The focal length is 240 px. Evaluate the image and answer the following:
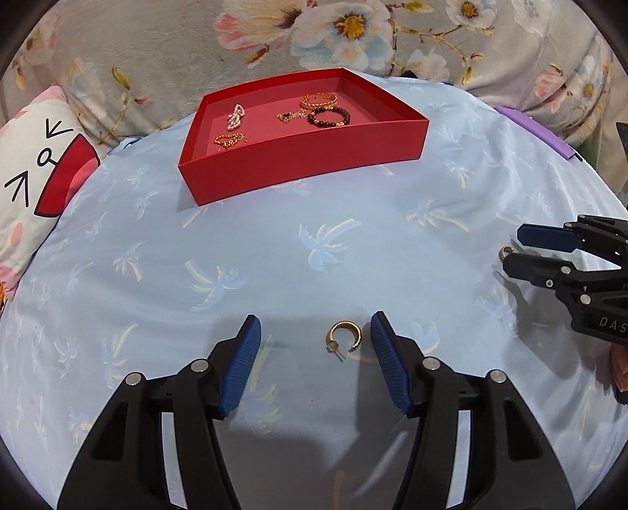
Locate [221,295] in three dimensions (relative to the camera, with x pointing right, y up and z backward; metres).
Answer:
(-0.058, -0.026, -0.142)

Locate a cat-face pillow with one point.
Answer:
(35,172)

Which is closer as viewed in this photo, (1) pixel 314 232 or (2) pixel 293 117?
(1) pixel 314 232

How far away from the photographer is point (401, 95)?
34.3cm

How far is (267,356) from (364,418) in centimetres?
5.9

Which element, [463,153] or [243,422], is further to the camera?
[463,153]

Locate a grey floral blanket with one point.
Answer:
(314, 35)

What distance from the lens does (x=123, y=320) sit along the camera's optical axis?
13.1 cm

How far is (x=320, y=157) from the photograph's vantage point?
204 millimetres

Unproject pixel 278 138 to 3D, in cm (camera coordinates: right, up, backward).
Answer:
(-2.9, 9.4, -17.7)

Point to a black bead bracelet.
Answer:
[329,117]

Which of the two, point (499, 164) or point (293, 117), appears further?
point (293, 117)

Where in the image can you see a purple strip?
(533, 131)

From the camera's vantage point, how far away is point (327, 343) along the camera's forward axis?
0.12m

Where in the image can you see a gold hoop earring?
[344, 338]

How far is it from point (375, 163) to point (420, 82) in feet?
1.21

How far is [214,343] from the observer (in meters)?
0.12

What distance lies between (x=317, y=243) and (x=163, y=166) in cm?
26.1

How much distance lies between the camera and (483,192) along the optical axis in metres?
0.19

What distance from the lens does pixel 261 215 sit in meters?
0.19

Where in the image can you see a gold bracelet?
[318,100]

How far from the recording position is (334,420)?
93 mm

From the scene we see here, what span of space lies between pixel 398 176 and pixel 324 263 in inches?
4.88
